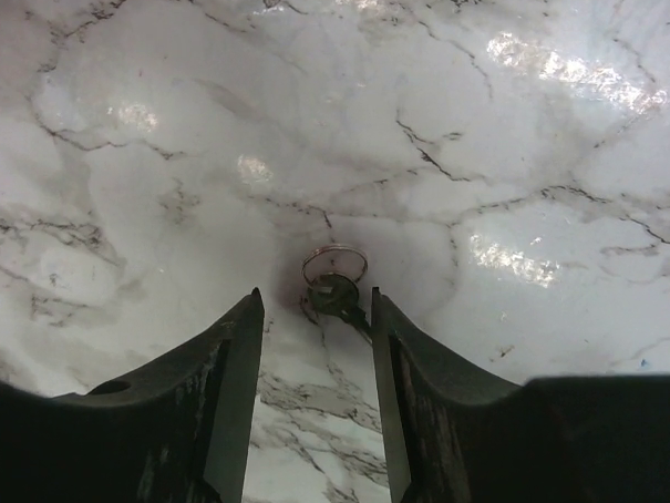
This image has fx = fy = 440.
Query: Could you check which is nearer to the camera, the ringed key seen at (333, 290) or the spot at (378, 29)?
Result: the spot at (378, 29)
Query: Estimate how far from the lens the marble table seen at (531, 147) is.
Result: about 12.7 cm
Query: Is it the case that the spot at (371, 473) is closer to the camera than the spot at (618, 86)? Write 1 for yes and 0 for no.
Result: 0
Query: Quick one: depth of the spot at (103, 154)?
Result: about 15.2 cm
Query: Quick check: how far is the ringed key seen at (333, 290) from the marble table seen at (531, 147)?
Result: about 7.9 cm
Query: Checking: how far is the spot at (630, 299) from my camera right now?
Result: about 13.9 cm
